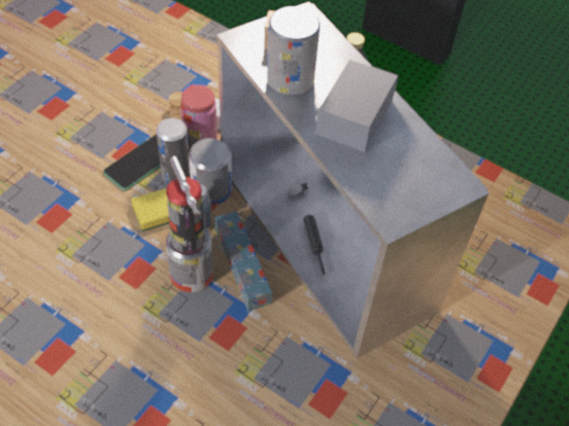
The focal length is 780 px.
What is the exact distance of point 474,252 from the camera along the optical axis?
1408 millimetres

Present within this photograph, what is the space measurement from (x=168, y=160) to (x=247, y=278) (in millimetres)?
272

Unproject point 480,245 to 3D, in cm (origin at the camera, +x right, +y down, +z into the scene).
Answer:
(35.8, 5.9, 141.8)

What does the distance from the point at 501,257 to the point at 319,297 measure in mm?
349

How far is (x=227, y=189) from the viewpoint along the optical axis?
1.426 meters

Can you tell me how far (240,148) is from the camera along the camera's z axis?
1.462 meters

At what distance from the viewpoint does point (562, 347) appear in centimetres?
216.9

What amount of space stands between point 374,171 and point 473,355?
0.403 meters

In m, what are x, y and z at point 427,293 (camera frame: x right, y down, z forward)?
(0.225, 0.127, 1.226)

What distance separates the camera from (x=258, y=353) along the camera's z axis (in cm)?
126.7

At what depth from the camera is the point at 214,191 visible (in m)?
1.408

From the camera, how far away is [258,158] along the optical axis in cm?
150.0

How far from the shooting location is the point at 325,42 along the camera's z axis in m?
1.235

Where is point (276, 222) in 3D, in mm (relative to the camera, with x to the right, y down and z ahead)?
(-14, 18, 1411)

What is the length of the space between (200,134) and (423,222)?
21.71 inches

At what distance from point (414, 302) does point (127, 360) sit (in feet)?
1.532

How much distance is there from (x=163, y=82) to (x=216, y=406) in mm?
727

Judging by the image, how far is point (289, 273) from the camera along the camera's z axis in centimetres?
136.3
